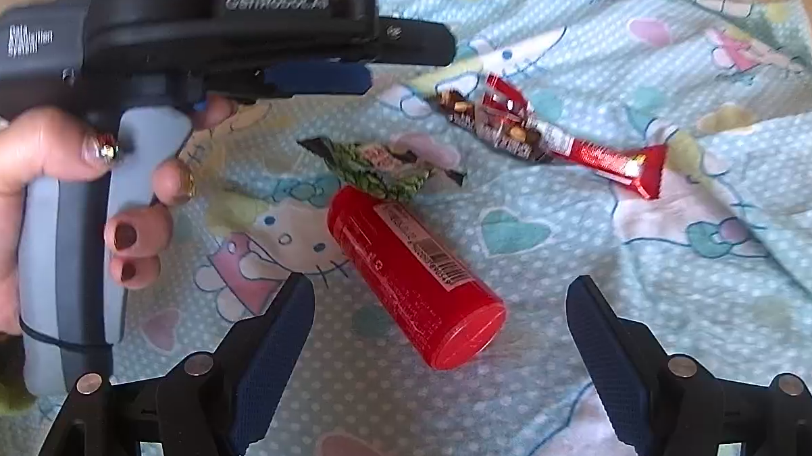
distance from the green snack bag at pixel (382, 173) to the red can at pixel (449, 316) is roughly 0.074 meters
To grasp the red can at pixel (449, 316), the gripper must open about 0.032 meters.
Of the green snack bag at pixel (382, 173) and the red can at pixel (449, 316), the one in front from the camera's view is the red can.
